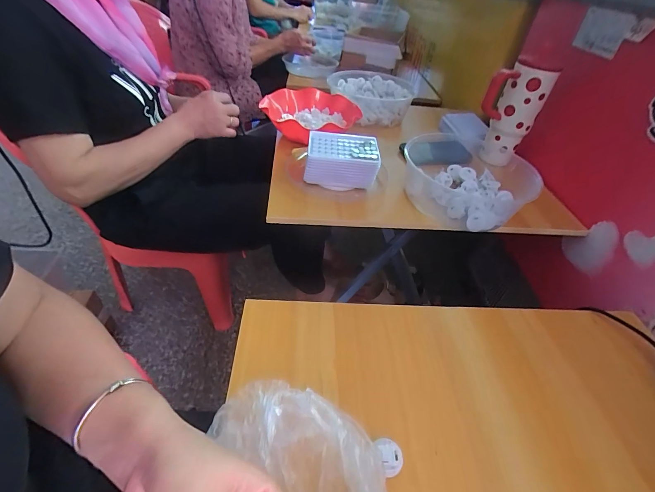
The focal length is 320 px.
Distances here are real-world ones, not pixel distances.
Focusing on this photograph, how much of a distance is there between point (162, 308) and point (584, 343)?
108.2 cm

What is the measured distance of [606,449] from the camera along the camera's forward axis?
1.174ft

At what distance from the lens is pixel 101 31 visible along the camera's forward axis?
69.5cm

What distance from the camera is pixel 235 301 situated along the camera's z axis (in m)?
1.045

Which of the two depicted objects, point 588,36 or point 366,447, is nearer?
point 366,447

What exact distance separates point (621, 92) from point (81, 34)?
124.5 cm

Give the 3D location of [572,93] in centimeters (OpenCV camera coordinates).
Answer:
(62.7, -38.9, 81.9)

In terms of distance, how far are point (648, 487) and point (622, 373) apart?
136 mm

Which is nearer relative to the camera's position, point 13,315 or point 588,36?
point 13,315

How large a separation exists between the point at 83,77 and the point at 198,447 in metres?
0.790

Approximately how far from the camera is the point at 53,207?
146.7 centimetres

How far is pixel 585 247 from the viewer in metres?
0.684

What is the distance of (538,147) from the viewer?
0.919m

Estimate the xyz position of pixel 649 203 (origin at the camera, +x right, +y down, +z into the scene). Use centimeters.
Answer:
(83.3, -10.9, 82.8)

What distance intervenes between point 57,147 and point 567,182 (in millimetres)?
1220

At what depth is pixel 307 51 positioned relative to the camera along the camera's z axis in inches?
64.37

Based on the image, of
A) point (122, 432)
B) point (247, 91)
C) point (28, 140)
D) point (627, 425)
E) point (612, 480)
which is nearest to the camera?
point (122, 432)

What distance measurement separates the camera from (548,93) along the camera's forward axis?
828mm

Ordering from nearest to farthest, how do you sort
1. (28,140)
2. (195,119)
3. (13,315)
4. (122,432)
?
(122,432) → (13,315) → (28,140) → (195,119)

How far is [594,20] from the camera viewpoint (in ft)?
2.797

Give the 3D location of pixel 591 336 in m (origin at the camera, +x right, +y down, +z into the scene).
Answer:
(0.388, 0.132, 0.469)

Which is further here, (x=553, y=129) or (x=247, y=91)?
(x=247, y=91)

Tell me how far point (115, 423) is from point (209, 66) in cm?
160.4
